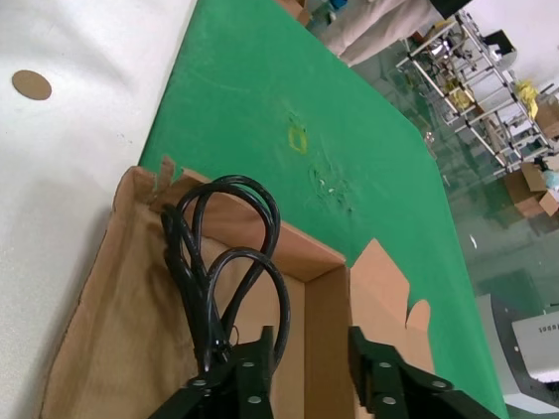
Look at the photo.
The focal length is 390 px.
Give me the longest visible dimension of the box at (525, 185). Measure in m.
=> 0.60
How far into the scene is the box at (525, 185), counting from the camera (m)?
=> 4.80
